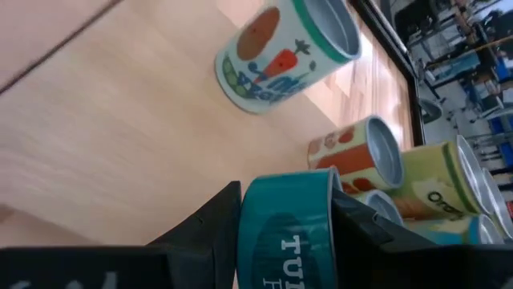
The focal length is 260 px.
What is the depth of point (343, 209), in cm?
7.8
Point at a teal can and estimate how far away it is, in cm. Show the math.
Pixel: (285, 249)
Endpoints: (239, 228), (331, 228)
Size in the image = 331 − 239 = 92 px
Real size ≈ 3.0 cm
Depth = focal length × real size / size in the image = 260 × 3.0 / 92 = 8.5 cm
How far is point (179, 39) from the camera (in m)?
0.179
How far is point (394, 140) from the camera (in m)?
0.238
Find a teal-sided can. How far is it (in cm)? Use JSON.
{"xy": [470, 229], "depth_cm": 17.8}
